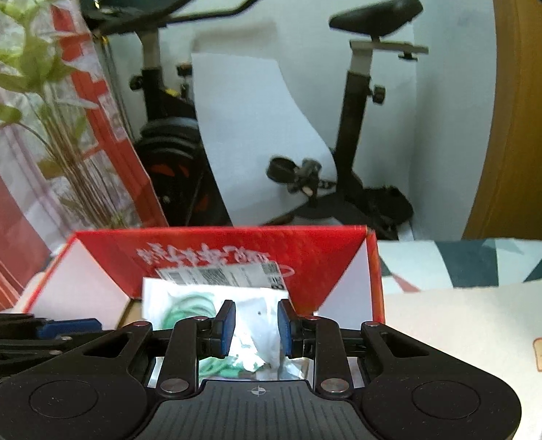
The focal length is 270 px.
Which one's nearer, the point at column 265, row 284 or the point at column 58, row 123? the point at column 265, row 284
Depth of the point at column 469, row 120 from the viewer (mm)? 460 millimeters
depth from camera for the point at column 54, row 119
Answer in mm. 448 millimeters
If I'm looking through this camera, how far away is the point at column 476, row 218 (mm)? 466 millimeters
